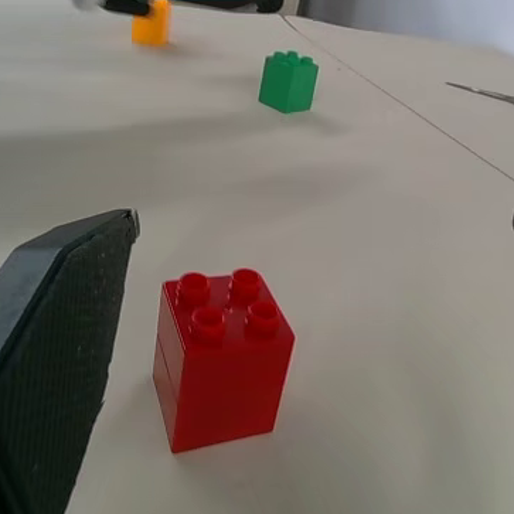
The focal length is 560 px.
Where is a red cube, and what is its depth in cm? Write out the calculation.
Location: (225, 336)
Endpoints: (206, 277), (241, 437)
Size in the image = √((241 - 206)² + (437 - 277)²) = 164 px
True size ≈ 4.7 cm
Distance = focal length × true size / size in the image = 560 × 4.7 / 164 = 16.0 cm
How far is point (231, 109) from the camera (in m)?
0.413
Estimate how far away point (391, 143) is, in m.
0.417
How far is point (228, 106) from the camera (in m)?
0.418
